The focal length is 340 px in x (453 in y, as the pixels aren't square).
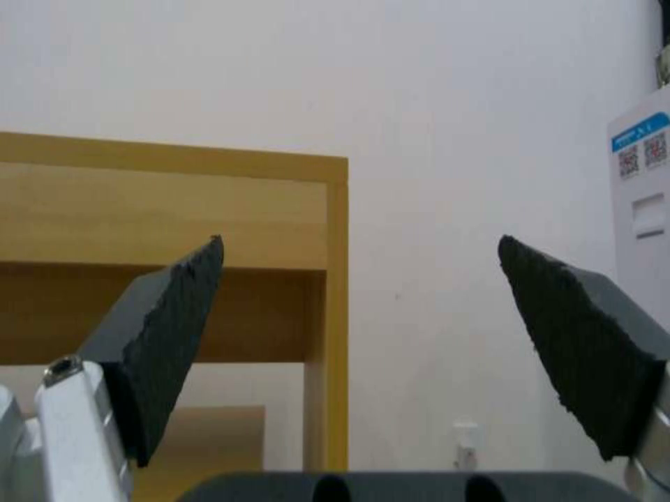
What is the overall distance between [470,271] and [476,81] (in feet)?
1.712

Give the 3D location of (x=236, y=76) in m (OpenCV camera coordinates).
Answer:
(-0.323, -0.424, 1.101)

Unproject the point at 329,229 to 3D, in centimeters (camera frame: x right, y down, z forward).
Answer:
(-0.7, -1.6, 35.8)

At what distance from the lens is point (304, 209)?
1.166ft

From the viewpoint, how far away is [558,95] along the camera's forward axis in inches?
49.45

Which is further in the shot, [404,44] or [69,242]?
[404,44]

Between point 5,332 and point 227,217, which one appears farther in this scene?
point 5,332

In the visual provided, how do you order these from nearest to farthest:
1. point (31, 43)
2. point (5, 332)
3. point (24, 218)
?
point (24, 218), point (5, 332), point (31, 43)

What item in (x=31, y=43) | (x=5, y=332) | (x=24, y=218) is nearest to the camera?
(x=24, y=218)

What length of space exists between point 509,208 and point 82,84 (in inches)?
55.89

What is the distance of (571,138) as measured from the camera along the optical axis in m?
1.238

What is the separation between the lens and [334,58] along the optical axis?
45.15 inches

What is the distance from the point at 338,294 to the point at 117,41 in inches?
44.42

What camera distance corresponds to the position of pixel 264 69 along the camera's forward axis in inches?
43.89

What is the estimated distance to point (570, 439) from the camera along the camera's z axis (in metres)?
1.124

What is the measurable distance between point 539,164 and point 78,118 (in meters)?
1.531

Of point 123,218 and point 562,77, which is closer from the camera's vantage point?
point 123,218

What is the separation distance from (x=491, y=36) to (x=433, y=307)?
792mm

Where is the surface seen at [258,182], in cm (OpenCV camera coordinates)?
(-7.9, -5.2, 34.7)

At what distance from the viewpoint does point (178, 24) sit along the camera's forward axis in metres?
1.096

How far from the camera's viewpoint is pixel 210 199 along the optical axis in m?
0.337

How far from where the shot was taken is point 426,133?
1.161m

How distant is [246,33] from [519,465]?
1393 millimetres
